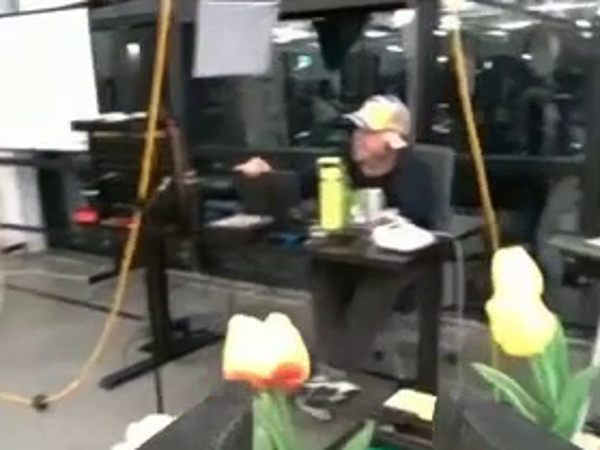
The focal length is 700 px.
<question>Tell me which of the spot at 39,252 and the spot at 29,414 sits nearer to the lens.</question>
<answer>The spot at 29,414</answer>
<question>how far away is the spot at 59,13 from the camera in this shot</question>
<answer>~3.98 meters</answer>
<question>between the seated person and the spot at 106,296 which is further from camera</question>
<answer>The spot at 106,296</answer>
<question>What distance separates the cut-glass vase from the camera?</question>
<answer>No cut-glass vase in view, so I can't say.</answer>
